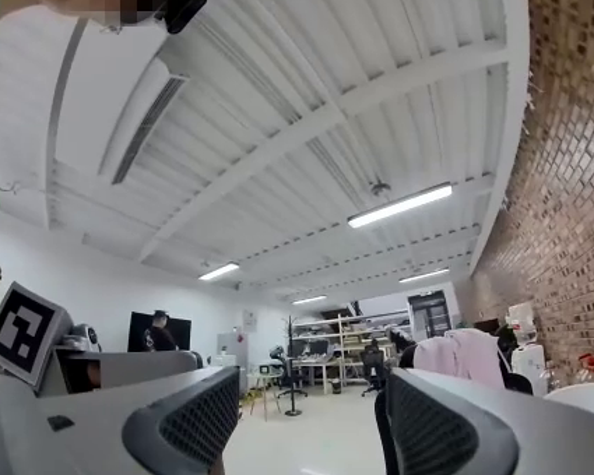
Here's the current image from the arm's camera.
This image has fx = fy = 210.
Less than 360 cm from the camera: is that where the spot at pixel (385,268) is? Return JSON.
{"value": false}

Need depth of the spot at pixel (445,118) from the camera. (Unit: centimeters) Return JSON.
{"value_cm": 158}

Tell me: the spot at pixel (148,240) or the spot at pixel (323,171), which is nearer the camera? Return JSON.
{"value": "spot at pixel (323,171)"}

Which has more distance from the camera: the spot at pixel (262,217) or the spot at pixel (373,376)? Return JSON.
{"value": "spot at pixel (373,376)"}

